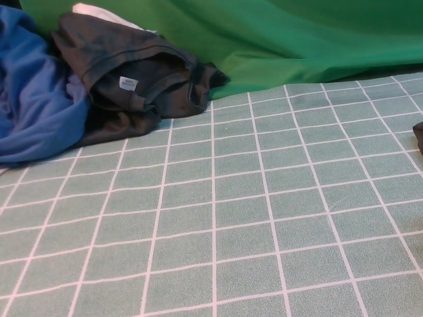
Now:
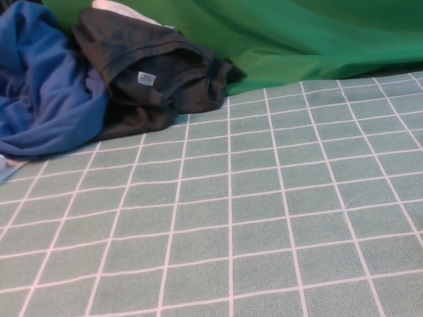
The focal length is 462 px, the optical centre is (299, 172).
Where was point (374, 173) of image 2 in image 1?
[358, 176]
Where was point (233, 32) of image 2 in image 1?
[216, 36]
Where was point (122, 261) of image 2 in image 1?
[103, 268]
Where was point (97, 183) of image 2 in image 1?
[78, 189]
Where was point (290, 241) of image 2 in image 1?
[275, 245]
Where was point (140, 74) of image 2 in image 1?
[122, 79]
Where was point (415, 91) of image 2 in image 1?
[397, 94]
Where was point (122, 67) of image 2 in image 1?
[104, 72]
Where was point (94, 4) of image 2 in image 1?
[74, 9]
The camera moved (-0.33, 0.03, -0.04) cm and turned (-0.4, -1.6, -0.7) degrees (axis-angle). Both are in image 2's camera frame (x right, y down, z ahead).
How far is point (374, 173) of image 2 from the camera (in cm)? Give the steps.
Same point in image 1: (358, 176)
Lens distortion: small
With the camera's turn undone = (358, 176) rotated by (0.4, 1.6, 0.7) degrees = (371, 174)
Disparity in x = 371 - 374 = -3 px, too small to triangulate
Depth by eye ~ 42.8 cm
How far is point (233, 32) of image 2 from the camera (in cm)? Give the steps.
Same point in image 1: (216, 36)
Lens distortion: small
With the camera's turn undone = (216, 36) rotated by (0.4, 1.6, 0.7) degrees = (231, 32)
Disparity in x = 231 - 233 = -2 px, too small to triangulate
Depth by eye ~ 57.3 cm
